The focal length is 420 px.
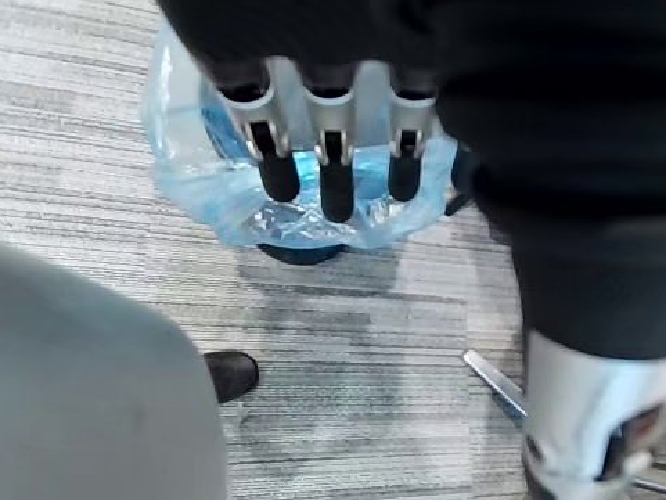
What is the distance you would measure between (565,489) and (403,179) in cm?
10.9

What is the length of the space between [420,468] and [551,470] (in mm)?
525

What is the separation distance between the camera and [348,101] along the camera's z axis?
126 millimetres

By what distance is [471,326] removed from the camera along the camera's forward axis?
611 mm

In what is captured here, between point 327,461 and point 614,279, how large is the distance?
550 millimetres

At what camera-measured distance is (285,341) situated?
557 mm

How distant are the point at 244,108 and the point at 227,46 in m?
0.054

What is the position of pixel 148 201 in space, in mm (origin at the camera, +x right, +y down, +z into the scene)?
(-235, -60, 579)

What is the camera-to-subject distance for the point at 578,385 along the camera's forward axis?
50 millimetres

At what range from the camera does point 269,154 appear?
0.484 ft

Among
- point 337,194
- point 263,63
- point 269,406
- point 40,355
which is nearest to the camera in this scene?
point 263,63

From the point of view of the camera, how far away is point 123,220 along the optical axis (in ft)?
1.859

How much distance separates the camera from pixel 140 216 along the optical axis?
57.1 centimetres

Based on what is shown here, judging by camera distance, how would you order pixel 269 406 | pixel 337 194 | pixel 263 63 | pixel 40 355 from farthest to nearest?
pixel 269 406
pixel 337 194
pixel 40 355
pixel 263 63

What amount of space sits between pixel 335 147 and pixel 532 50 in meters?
0.107

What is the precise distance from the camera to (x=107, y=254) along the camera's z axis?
551 millimetres

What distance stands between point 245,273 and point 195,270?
0.201 feet

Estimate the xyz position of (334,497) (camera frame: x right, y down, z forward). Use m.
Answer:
(0.002, 0.317, 0.512)

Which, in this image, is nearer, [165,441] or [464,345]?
[165,441]

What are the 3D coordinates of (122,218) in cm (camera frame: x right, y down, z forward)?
(-26.2, -3.8, 56.7)

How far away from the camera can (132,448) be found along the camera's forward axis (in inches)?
5.68

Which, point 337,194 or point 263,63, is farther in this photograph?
point 337,194
